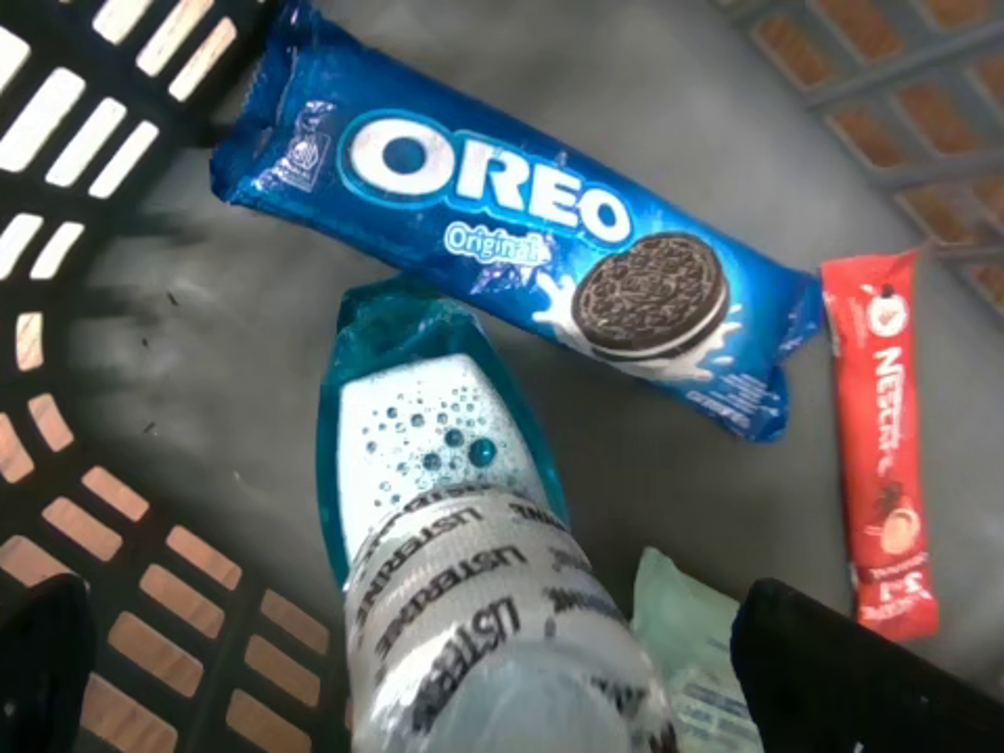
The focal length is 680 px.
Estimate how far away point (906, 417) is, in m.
0.244
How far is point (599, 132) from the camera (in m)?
0.223
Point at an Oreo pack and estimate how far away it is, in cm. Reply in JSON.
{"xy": [364, 153], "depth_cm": 19.3}
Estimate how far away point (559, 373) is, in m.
0.237
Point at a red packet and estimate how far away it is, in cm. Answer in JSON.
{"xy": [866, 283], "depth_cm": 23.3}
